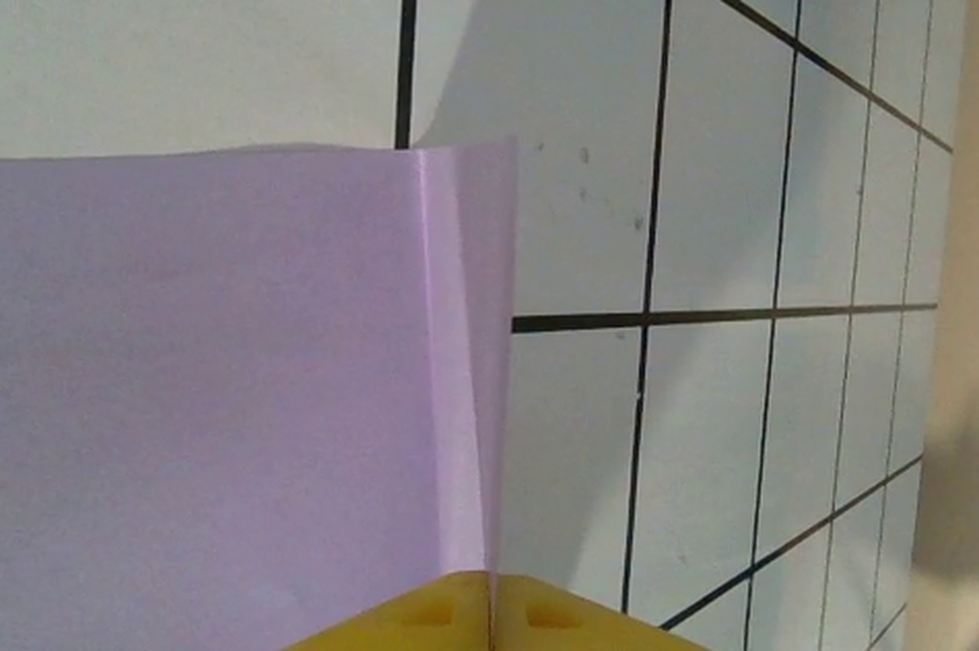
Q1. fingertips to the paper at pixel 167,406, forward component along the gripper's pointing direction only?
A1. 0.035 meters.

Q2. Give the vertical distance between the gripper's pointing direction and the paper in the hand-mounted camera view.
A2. 0.006 meters up.

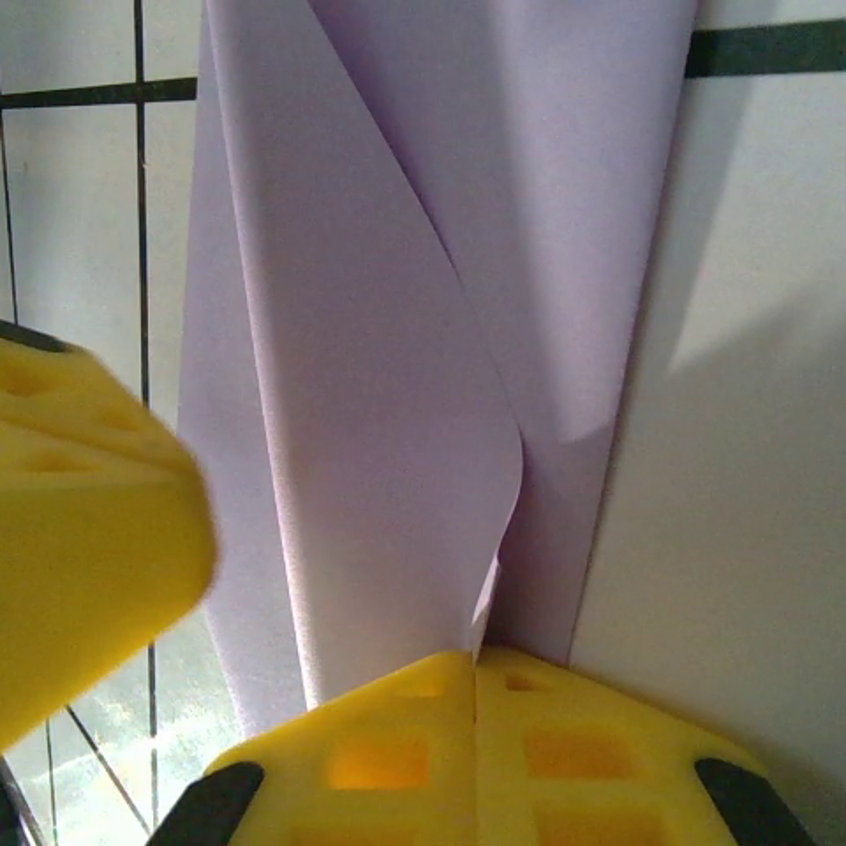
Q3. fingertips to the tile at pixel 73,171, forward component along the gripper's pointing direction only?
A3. 0.115 meters.

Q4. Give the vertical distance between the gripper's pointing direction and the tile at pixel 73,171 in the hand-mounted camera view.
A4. 0.053 meters up.

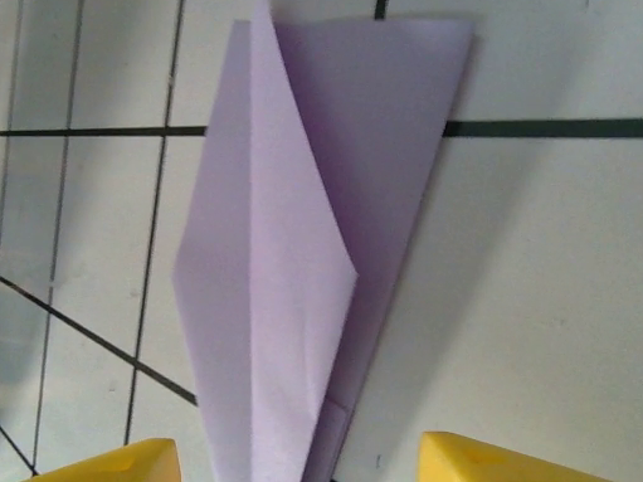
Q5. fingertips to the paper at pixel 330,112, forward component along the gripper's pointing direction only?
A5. 0.084 meters.

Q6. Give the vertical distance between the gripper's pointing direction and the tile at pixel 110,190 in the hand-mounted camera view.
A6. 0.004 meters up.

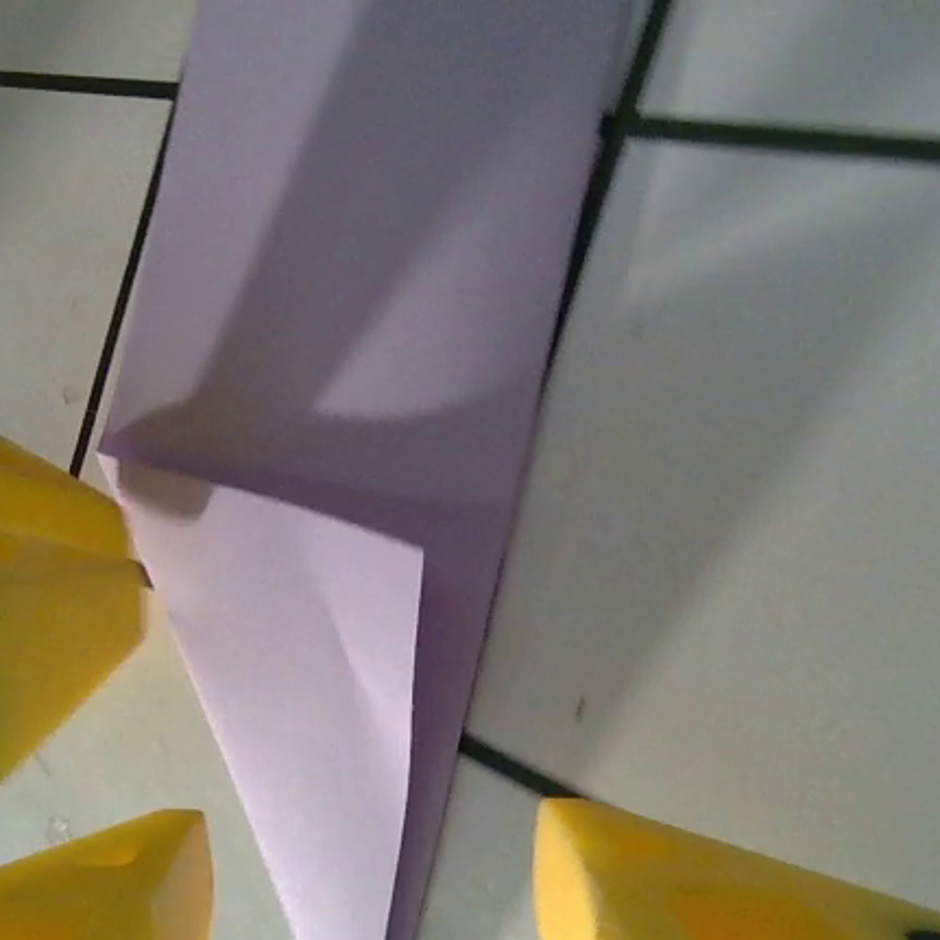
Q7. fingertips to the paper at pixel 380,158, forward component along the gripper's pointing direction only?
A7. 0.103 meters.

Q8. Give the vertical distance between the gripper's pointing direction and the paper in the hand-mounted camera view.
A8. 0.064 meters up.

